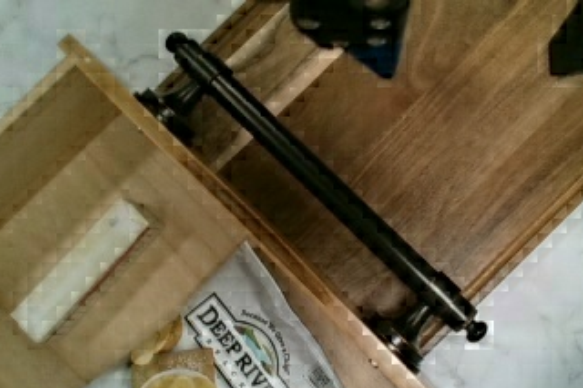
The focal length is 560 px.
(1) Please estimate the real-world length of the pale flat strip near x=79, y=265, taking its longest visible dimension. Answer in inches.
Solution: 4 inches
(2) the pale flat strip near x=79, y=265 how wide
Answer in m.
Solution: 0.03 meters
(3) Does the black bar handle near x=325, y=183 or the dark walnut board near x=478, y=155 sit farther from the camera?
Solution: the dark walnut board
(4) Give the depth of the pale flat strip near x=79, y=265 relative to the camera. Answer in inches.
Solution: 16 inches
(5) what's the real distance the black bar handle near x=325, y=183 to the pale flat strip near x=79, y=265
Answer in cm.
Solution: 19 centimeters
